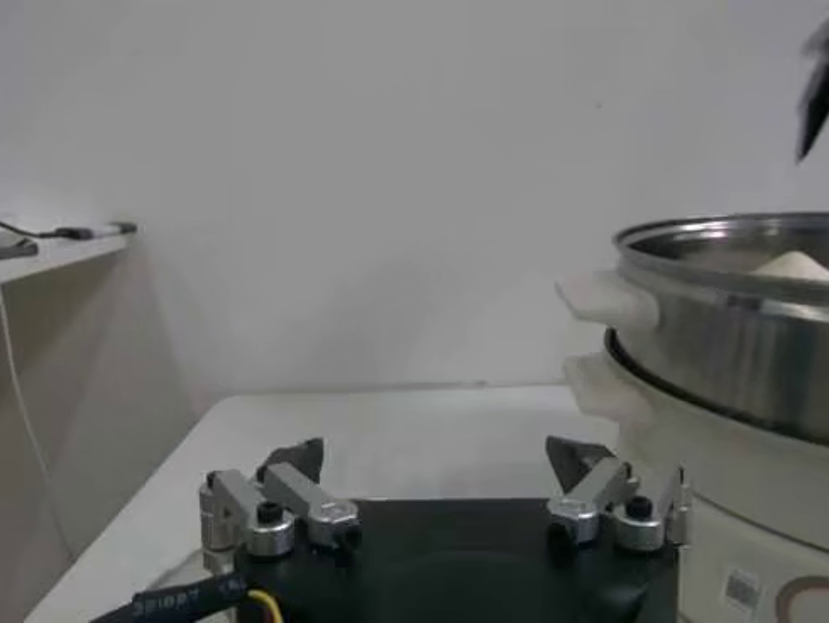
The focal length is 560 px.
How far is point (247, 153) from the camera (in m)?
0.637
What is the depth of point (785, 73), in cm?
58.3
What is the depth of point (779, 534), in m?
0.276
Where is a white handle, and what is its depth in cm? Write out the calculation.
Location: (603, 298)
Edge pixels: (564, 300), (655, 300)
Size in the image = 655 - 564 = 91 px
Physical size ~ 5.1 cm
Depth = focal length * physical size / size in the image = 560 * 5.1 / 91 = 31.4 cm
